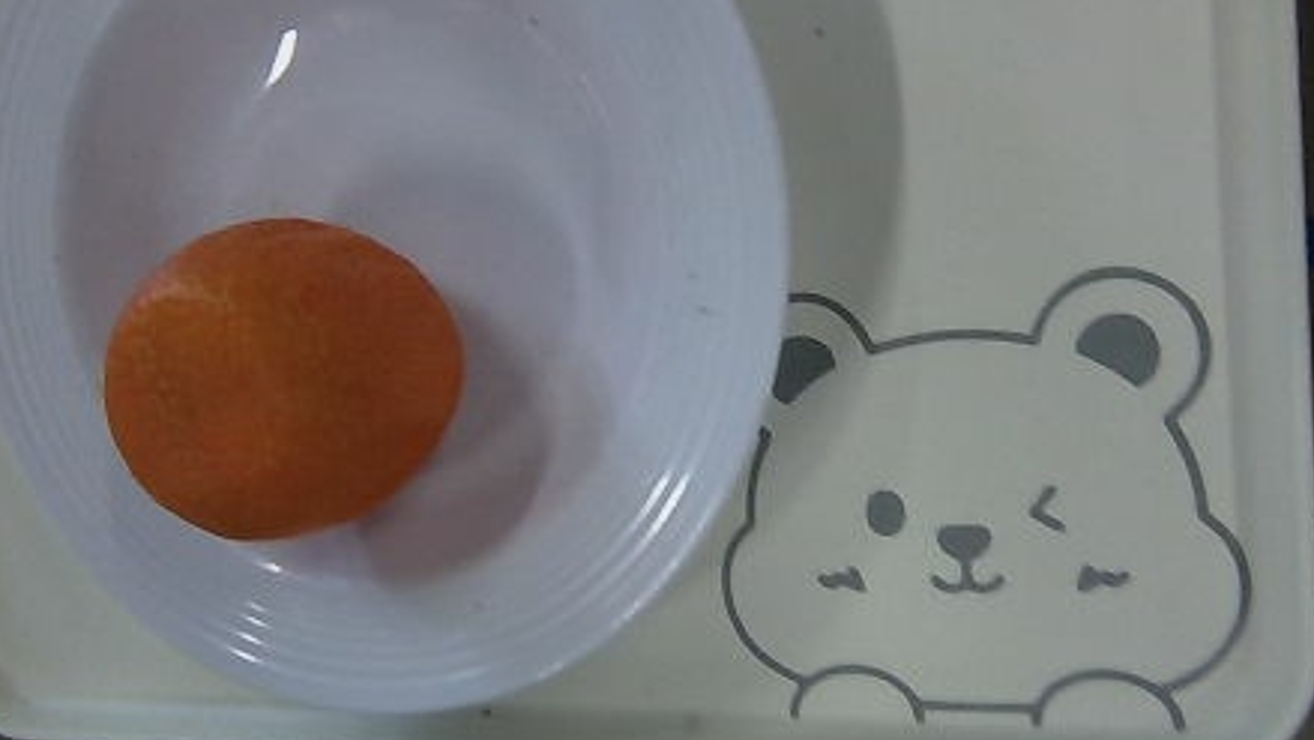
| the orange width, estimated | 3.1 inches |
